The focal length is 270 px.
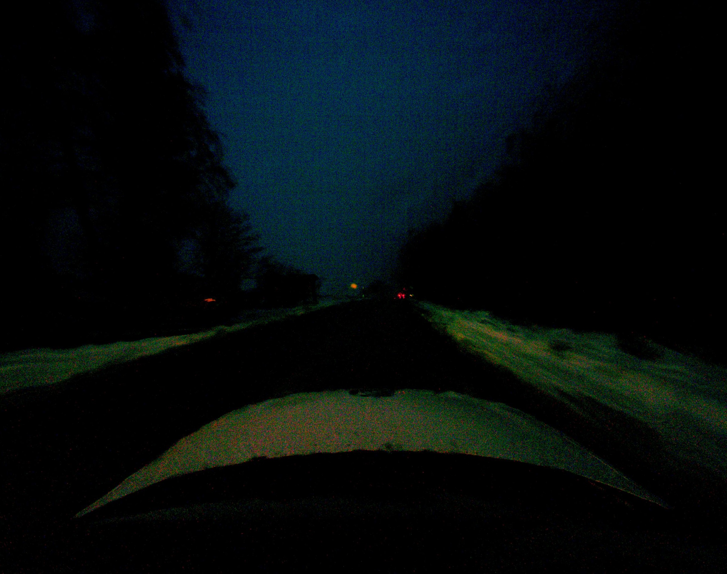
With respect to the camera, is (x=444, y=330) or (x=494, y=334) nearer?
(x=494, y=334)

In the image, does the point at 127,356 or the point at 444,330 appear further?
the point at 444,330

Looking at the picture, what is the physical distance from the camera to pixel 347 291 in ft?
148

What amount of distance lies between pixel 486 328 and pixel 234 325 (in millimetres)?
9480

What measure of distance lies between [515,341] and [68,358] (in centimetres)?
1017

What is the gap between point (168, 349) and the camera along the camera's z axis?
21.9 feet

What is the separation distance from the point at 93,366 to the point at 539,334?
9598 mm

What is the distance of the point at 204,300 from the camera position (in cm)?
1083

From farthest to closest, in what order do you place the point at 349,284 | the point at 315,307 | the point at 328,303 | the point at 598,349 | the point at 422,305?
the point at 349,284
the point at 328,303
the point at 315,307
the point at 422,305
the point at 598,349

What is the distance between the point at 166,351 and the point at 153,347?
78cm

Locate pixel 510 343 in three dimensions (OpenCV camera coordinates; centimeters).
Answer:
(333, 134, 641)

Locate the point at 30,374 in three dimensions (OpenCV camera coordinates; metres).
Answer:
(-5.94, 1.54, 4.78)

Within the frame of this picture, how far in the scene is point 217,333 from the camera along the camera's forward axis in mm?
8914

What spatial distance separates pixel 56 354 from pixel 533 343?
1111cm

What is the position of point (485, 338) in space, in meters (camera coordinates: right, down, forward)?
(2.97, 1.35, 6.93)

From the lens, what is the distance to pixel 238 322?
11.7 meters

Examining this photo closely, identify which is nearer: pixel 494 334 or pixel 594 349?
pixel 594 349

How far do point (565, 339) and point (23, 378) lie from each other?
1035 centimetres

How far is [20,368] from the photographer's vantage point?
206 inches

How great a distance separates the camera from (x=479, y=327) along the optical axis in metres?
8.93

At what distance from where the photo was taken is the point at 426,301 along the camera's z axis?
2291 centimetres

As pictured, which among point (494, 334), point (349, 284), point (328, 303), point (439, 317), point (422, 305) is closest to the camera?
point (494, 334)

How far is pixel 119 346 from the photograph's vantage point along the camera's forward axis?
23.2 ft
